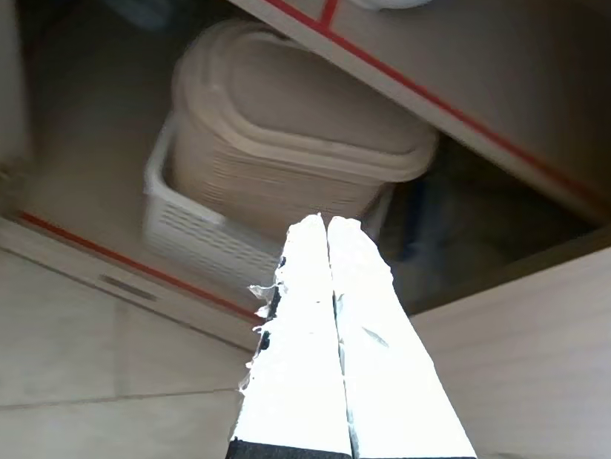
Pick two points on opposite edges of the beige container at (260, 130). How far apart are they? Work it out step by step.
True span ~ 22.9 cm
Opposite edges: (174, 82), (376, 196)
Span in pixels = sqrt((376 - 174)**2 + (196 - 82)**2) = 232 px
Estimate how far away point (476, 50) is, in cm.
40.6
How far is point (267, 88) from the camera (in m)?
0.43
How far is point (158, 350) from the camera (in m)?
0.72
